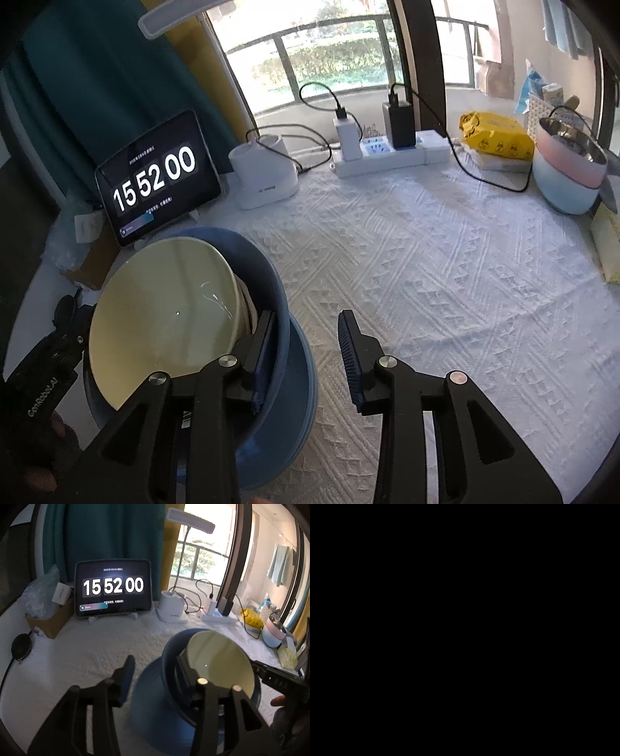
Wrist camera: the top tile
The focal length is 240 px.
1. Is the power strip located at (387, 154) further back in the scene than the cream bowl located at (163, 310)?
Yes
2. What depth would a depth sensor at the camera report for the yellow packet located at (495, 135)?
22.9 centimeters
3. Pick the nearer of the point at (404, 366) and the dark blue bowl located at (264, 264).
The point at (404, 366)
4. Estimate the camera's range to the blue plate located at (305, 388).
14.0 centimeters
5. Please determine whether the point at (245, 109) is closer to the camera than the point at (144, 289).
No
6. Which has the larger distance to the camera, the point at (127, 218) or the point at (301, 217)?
The point at (127, 218)
